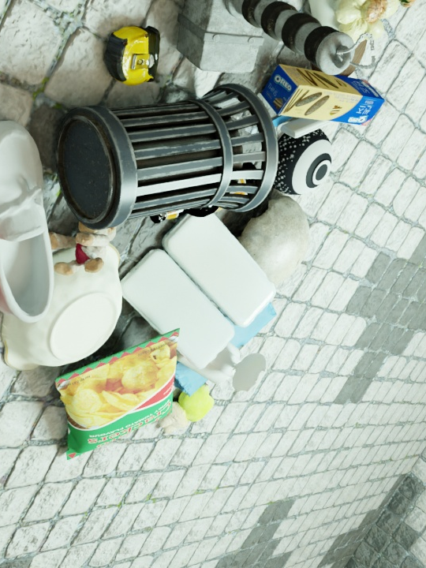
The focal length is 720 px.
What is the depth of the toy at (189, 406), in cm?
134.7
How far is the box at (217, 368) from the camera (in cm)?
117.9
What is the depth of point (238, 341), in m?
1.27
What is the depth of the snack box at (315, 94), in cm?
109.1
